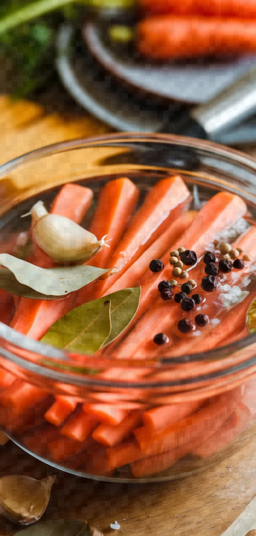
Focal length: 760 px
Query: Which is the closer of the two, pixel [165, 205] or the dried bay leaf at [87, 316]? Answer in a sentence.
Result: Of pixel [165, 205] and the dried bay leaf at [87, 316], the one in front from the camera's view is the dried bay leaf at [87, 316].
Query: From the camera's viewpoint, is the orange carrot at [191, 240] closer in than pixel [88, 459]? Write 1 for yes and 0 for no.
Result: 0
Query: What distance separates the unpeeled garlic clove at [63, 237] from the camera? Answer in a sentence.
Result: The unpeeled garlic clove at [63, 237] is at a depth of 303 mm.
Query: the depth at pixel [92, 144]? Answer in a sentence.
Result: From where the picture was taken, pixel [92, 144] is about 341 mm away.
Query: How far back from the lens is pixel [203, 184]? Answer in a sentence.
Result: The depth of pixel [203, 184] is 345 mm.
